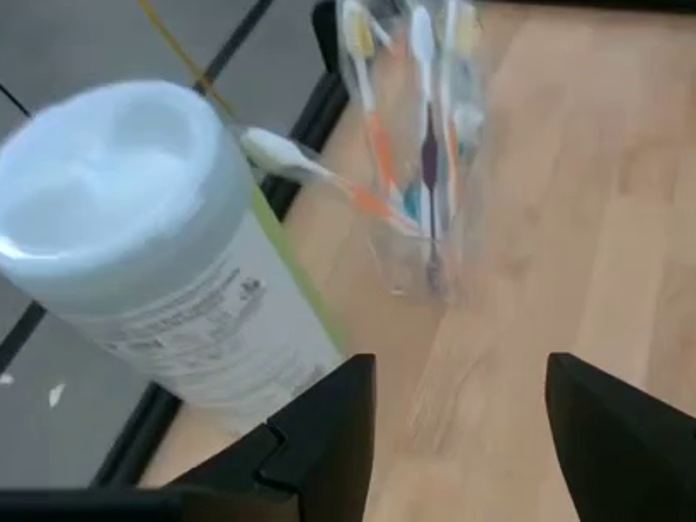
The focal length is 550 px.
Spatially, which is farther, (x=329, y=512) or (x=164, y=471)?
(x=164, y=471)

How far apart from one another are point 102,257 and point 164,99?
0.255 feet

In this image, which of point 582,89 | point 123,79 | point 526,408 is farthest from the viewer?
point 123,79

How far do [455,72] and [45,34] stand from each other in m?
2.701

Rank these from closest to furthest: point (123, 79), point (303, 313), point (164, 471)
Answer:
point (303, 313), point (164, 471), point (123, 79)

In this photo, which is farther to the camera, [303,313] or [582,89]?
[582,89]

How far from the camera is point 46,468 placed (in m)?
1.376

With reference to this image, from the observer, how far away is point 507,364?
36.0cm

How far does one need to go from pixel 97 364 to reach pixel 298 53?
1.243 m

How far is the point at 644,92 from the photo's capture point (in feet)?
1.502

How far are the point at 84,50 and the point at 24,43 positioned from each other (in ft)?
1.108

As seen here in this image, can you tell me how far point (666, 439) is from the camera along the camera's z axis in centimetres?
6.5

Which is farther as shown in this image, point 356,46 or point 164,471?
point 164,471

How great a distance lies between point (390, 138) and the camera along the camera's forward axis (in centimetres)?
36.1

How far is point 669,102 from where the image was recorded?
0.445 m

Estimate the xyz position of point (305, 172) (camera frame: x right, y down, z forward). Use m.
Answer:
(-0.023, -0.050, 0.317)

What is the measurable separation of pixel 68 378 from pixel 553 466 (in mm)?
1465

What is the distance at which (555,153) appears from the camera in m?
0.445

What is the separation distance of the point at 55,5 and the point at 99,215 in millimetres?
2910

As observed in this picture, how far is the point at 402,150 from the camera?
36.1 centimetres

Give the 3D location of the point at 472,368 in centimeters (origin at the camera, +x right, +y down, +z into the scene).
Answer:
(8.5, 7.3, 36.5)

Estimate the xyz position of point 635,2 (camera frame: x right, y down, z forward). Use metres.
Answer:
(0.279, -0.251, 0.510)

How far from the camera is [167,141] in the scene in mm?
232
